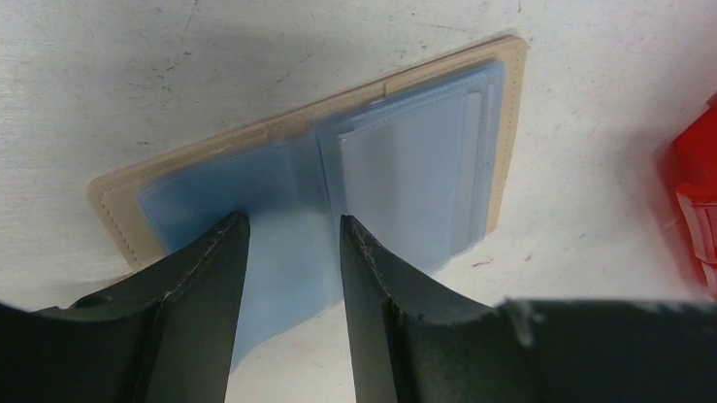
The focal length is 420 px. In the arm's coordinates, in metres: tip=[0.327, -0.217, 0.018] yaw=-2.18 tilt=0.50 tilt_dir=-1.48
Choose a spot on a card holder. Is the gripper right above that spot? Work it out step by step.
Card holder: pixel (388, 164)
Where the gripper would land: (283, 210)
Gap right in the picture ≈ 0.039 m
Gap up in the picture ≈ 0.014 m
Picture right, in the arm's axes = (cos(yaw), sin(yaw)) = (cos(-2.18), sin(-2.18)) = (-0.572, -0.820)
Picture up, in the arm's axes = (-sin(yaw), cos(yaw)) = (0.820, -0.572)
Move = gap right · picture right + gap up · picture up = 0.039 · (-0.572, -0.820) + 0.014 · (0.820, -0.572) = (-0.011, -0.040) m
Target = tip + move = (0.327, -0.217) + (-0.011, -0.040) = (0.316, -0.257) m
Length of the move = √((-0.011)² + (-0.040)²) = 0.041 m
Lined up (within 0.02 m)? 0.041 ≥ 0.02, so no
